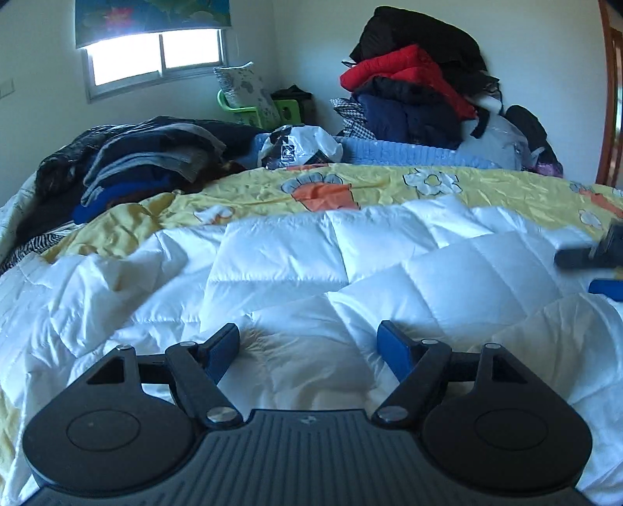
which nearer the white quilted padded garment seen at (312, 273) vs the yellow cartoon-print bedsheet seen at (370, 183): the white quilted padded garment
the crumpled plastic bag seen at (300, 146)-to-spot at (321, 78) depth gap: 149.1 cm
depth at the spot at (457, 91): 112.7 cm
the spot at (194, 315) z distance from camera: 18.9 cm
